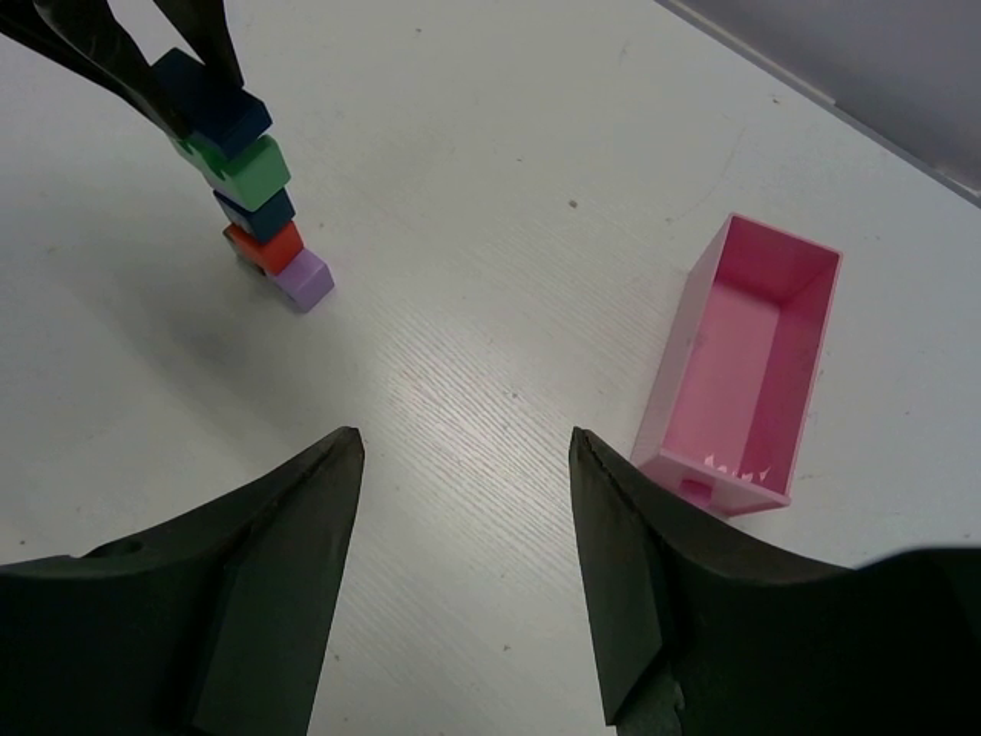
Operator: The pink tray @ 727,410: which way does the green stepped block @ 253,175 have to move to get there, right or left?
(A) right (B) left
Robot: A
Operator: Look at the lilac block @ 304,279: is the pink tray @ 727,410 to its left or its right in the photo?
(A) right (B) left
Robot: A
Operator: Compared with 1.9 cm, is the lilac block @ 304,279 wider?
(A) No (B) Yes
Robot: B
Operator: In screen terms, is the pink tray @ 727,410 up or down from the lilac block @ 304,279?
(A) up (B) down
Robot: B
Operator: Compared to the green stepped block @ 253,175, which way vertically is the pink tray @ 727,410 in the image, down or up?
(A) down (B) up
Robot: A
